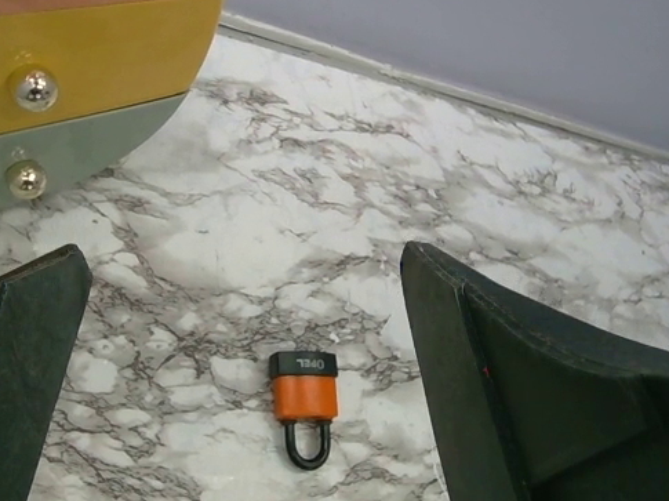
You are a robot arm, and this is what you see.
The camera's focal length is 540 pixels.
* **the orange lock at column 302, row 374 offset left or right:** right 1.2in
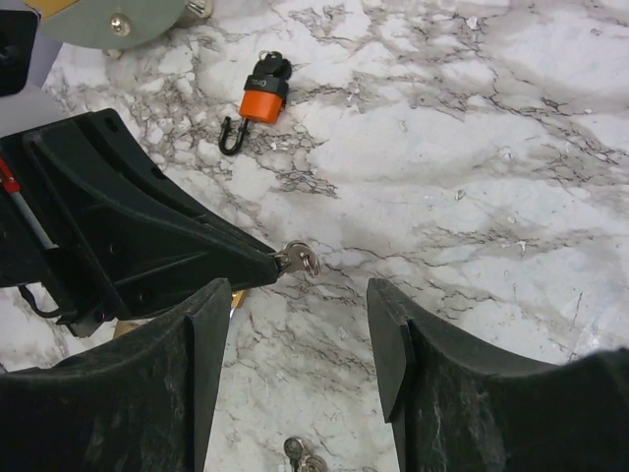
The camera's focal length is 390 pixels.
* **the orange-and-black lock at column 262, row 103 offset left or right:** left 1.6in
